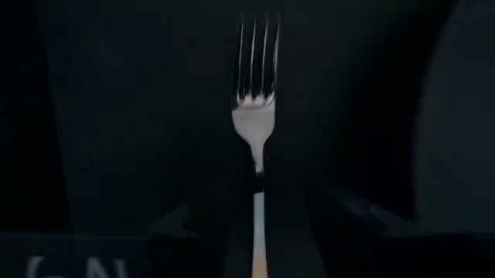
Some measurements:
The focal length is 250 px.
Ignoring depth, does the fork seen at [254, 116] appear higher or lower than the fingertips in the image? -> higher
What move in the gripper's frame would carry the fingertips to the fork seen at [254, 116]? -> left 8 millimetres; up 26 millimetres; forward 21 millimetres
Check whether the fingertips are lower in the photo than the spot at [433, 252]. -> no
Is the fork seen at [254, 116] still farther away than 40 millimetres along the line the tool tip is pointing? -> no
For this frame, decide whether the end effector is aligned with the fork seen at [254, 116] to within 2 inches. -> yes
